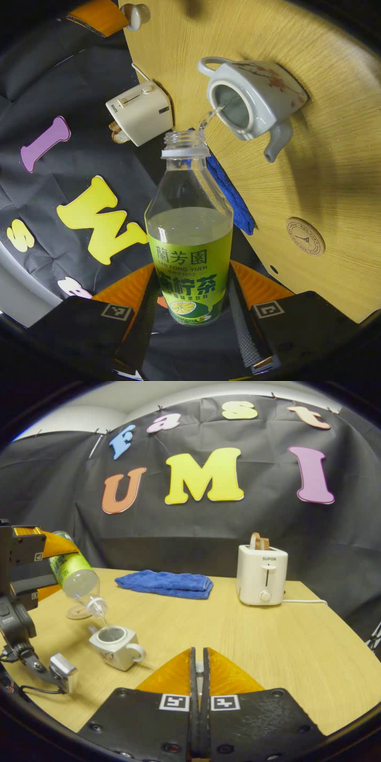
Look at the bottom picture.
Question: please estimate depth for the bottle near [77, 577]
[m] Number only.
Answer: 0.197

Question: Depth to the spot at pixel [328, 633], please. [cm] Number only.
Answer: 24.7

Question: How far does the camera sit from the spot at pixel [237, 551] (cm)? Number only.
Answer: 65.1

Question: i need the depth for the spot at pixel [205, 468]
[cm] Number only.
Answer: 60.7

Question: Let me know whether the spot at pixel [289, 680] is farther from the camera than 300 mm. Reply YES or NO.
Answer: NO

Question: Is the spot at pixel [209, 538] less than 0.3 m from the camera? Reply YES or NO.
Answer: NO

